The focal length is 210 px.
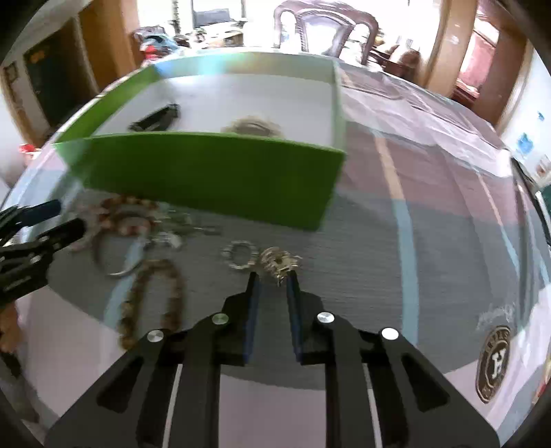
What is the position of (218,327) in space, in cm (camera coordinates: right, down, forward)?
(-2.0, 3.8, 7.1)

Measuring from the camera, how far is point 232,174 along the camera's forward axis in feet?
0.390

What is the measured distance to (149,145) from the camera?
0.353ft

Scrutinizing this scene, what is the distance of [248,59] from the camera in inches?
8.45

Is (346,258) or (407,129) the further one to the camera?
(407,129)

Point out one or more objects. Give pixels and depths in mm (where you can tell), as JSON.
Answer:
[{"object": "gold trinket", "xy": [279, 262], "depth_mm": 136}, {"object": "logo", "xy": [496, 362]}, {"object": "silver ring", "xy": [239, 255]}]

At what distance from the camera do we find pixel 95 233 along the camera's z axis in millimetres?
148

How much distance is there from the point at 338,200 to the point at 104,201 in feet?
0.707

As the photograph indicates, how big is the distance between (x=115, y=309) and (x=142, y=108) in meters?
0.288

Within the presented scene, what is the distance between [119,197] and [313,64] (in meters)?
0.268

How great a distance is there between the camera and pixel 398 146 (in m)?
0.222

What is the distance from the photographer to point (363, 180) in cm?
18.5

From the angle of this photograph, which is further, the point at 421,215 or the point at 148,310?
the point at 421,215

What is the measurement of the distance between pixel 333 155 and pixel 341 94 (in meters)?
0.076

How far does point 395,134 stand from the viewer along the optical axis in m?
0.237

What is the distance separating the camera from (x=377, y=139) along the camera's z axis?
226mm

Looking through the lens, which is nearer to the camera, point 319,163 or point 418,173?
point 319,163

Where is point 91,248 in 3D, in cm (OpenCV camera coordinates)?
(-16.5, 2.2, 13.9)
